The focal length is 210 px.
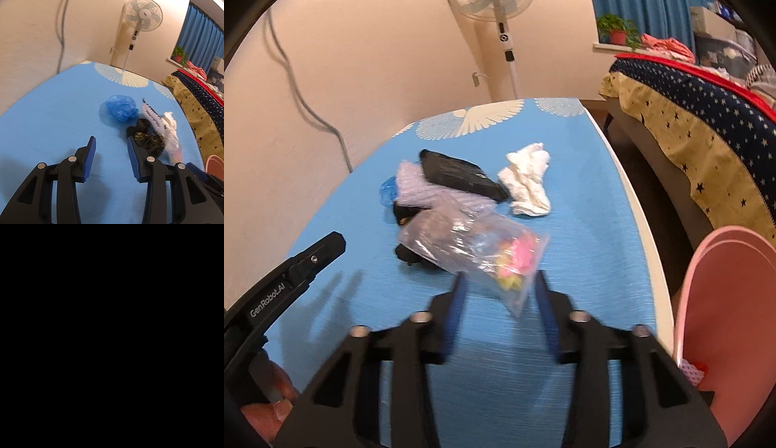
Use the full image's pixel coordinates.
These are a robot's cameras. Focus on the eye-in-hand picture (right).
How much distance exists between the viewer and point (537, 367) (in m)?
0.10

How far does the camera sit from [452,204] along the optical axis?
0.488 ft

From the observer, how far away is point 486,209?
18.1cm

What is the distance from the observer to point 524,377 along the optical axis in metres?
0.10

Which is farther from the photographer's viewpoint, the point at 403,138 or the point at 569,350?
the point at 403,138

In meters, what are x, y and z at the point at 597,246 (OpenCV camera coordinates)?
(0.072, 0.015, 0.144)

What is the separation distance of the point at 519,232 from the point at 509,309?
5.3cm

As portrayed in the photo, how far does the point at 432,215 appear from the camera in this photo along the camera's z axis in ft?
0.44

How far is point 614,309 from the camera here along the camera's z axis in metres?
0.11

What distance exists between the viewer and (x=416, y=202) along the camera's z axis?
0.14 metres

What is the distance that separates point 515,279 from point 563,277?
3.5 cm

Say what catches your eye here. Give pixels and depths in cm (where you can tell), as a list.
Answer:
- pink bin (724, 309)
- black wrapper (458, 176): 18.5 cm
- starred blanket (707, 121)
- white tissue (530, 182): 19.6 cm

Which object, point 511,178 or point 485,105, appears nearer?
point 511,178

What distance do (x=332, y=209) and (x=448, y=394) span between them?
0.34 meters

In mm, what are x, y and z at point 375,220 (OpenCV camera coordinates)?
(-158, -8, 235)

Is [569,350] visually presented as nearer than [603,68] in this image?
Yes

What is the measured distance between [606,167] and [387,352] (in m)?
0.23

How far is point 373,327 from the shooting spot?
0.14 meters
